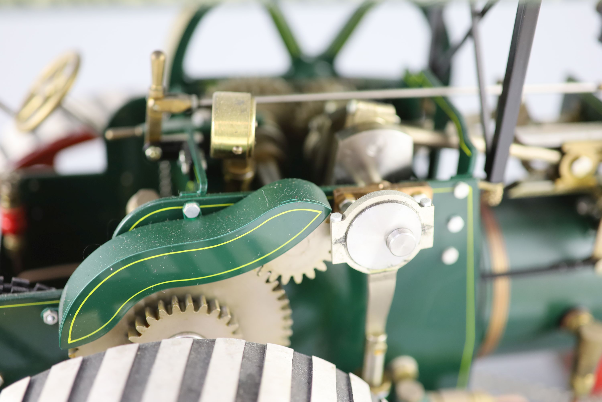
how long is the brass gear located at 232,293
Answer in centimetres. A rough figure will do. Digits only. 5
Report the depth value at the brass gear located at 232,293. Answer in centimetres. A rough figure will do. Digits only. 20
What's the distance to the brass fitting located at 162,101 from the camera position, in centimetres? A rough figure will do. Digits only. 21
